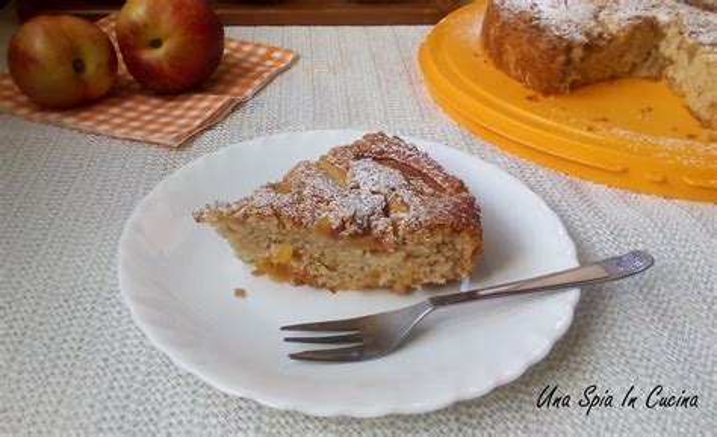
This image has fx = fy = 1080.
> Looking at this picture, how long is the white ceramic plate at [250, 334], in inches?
7.1in
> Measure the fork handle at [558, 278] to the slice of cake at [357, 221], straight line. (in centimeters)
8.4cm
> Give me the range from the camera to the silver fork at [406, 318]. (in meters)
0.425m
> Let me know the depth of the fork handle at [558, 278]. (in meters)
0.434m
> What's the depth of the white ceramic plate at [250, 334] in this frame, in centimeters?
42.4cm
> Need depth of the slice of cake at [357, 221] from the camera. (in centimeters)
44.4cm
